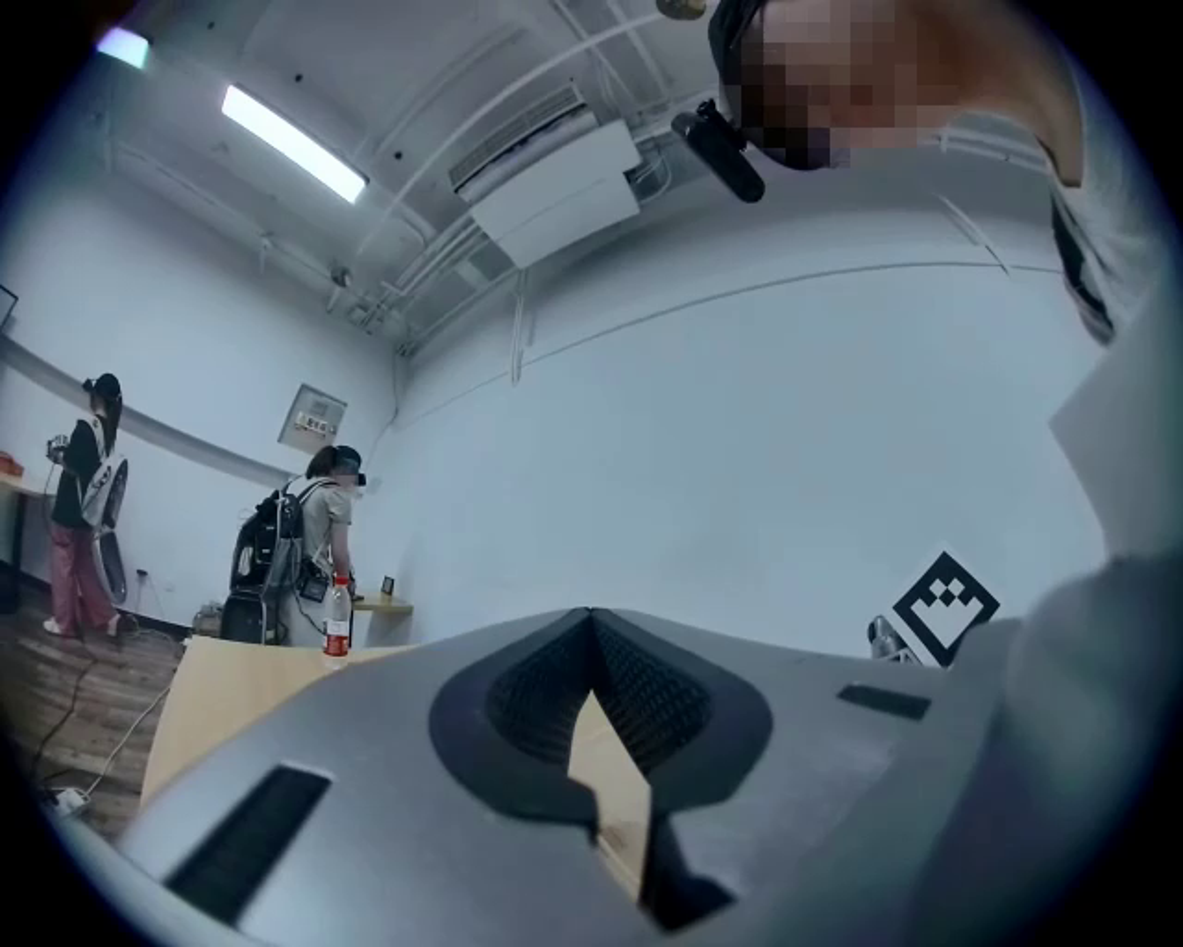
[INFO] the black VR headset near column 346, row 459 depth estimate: 119 centimeters
